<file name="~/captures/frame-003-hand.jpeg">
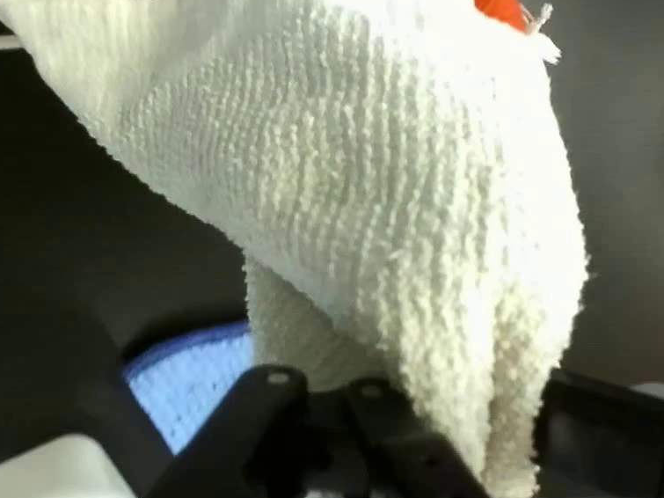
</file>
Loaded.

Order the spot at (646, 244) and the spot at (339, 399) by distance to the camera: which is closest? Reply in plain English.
I'd say the spot at (339, 399).

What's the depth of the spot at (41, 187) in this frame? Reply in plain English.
33.2 cm, roughly.

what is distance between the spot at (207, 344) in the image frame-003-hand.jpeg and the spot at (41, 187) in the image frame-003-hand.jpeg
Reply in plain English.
Close to 12.1 cm.

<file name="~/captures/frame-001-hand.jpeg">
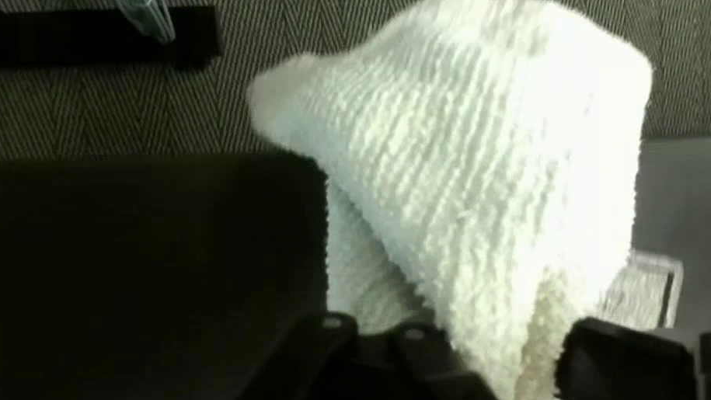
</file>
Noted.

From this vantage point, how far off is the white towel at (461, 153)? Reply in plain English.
Around 13.8 cm.

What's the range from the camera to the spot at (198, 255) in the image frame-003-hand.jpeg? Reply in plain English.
37.1 cm from the camera.

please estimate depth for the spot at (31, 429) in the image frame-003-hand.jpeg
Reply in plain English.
Approximately 37.0 cm.

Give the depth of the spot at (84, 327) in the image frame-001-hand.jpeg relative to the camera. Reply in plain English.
I'd say 22.7 cm.

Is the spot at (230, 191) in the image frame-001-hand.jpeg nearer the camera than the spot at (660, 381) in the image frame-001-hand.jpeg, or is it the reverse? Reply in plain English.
That would be the spot at (660, 381) in the image frame-001-hand.jpeg.

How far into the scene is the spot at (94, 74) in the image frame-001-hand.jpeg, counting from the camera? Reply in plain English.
Somewhere near 88.5 cm.

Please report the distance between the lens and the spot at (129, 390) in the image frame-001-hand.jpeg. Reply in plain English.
Roughly 23.0 cm from the viewpoint.

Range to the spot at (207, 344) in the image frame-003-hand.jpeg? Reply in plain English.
The camera is 37.4 cm from the spot at (207, 344) in the image frame-003-hand.jpeg.

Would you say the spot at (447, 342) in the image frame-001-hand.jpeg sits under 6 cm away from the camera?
No.

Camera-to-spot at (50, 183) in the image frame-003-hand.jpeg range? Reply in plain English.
It's about 33.2 cm away.

